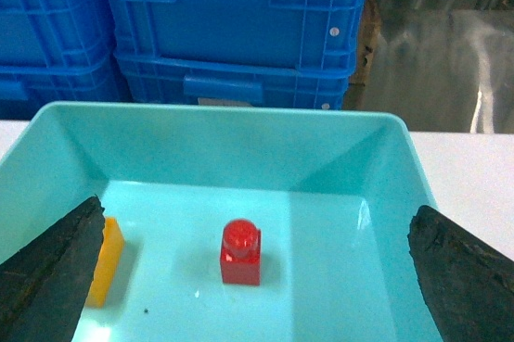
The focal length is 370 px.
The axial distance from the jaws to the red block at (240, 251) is 116 mm.
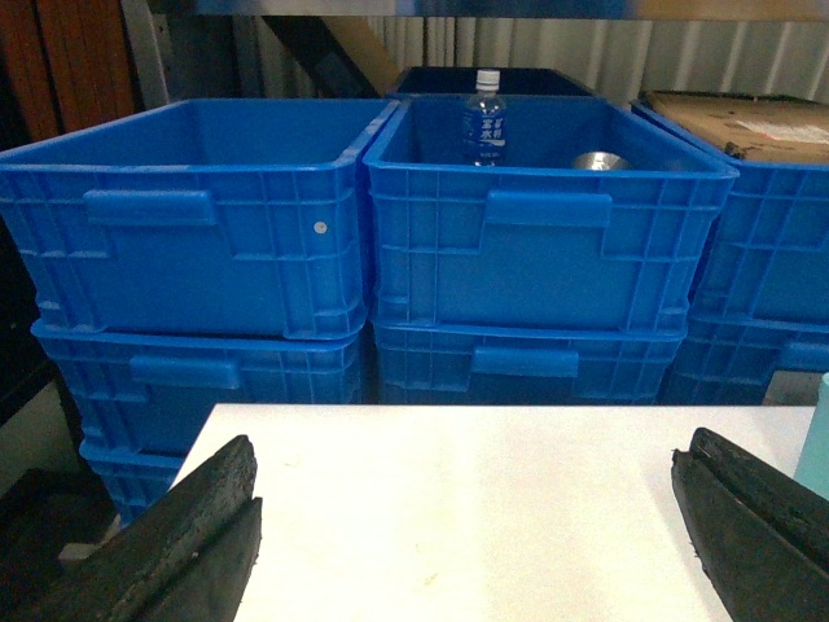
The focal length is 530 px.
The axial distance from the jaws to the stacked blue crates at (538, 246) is 361 mm.
